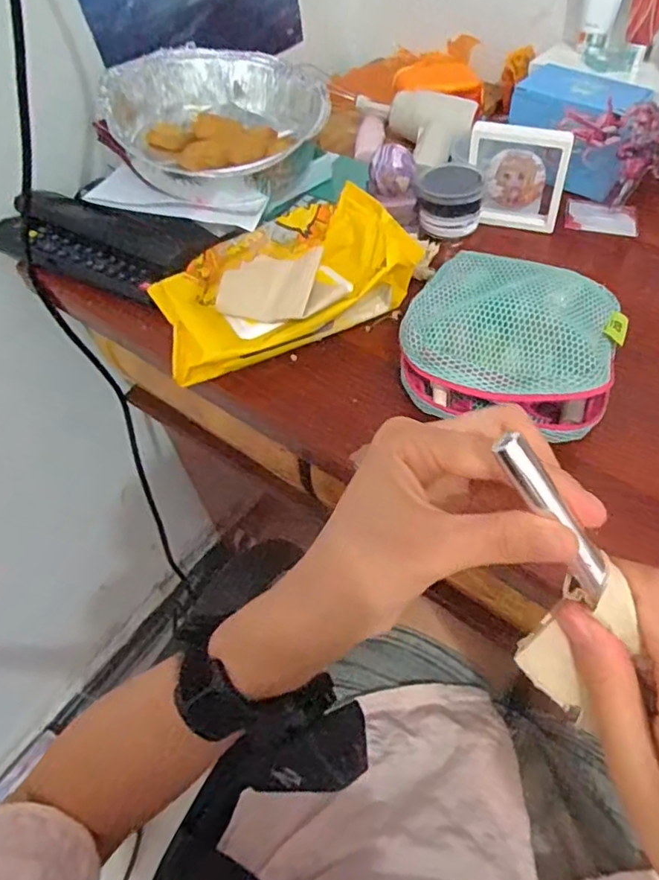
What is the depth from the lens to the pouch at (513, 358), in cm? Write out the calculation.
Edge pixels: (400, 323), (614, 371)
Physical size parallel to the image plane ≈ 15.7 cm
Apparent size = √((614 − 400)² + (371 − 323)²) = 219 px
Focal length ≈ 570 px
Distance from the camera = focal length × physical size ÷ apparent size = 570 × 15.7 ÷ 219 = 40.9 cm
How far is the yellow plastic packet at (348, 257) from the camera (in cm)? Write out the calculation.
Edge pixels: (171, 369), (425, 250)
Physical size parallel to the image plane ≈ 22.1 cm
Apparent size = √((425 − 171)² + (369 − 250)²) = 280 px
Distance from the camera = focal length × physical size ÷ apparent size = 570 × 22.1 ÷ 280 = 45.0 cm
